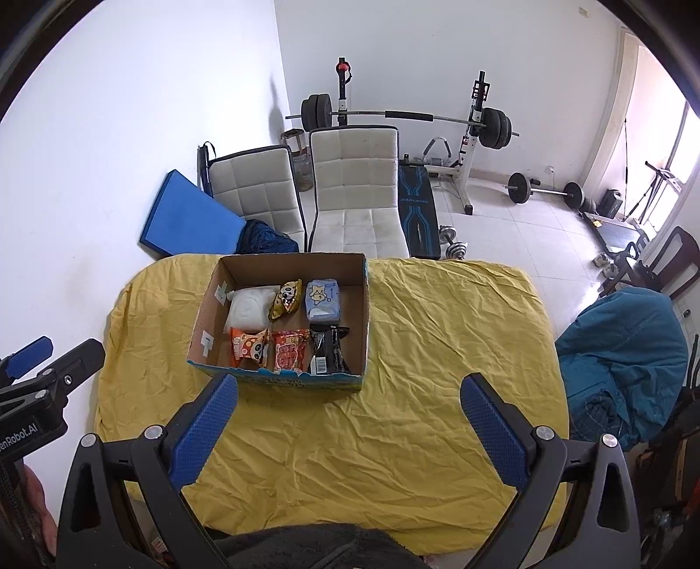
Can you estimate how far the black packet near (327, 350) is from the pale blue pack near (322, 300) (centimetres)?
About 10.9 cm.
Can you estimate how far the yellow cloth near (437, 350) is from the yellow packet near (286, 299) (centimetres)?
About 34.4 cm.
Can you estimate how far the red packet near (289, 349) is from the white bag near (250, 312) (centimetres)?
About 11.7 cm.
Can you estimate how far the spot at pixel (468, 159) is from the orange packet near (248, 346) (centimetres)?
About 213.4 cm.
